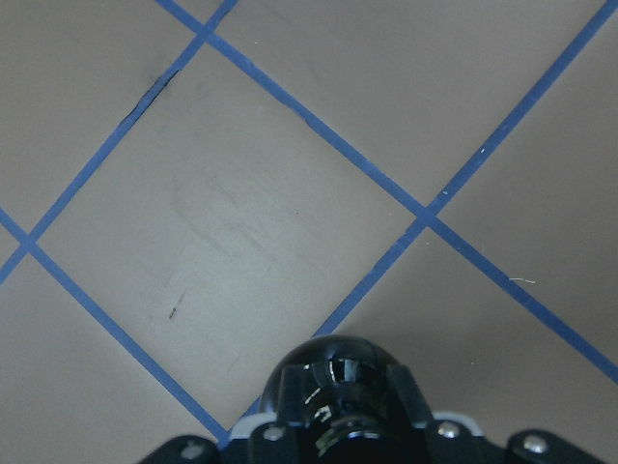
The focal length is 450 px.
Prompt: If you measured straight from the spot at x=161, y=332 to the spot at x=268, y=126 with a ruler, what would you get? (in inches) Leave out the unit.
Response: 7.5

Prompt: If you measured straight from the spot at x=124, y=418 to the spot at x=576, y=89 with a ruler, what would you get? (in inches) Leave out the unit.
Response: 17.5

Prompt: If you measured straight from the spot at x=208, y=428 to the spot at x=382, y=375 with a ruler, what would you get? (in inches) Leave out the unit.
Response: 8.8

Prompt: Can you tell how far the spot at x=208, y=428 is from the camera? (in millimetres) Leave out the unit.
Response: 360

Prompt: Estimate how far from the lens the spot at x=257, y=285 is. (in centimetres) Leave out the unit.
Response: 36.1

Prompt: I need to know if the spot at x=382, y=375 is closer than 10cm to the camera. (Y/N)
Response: N

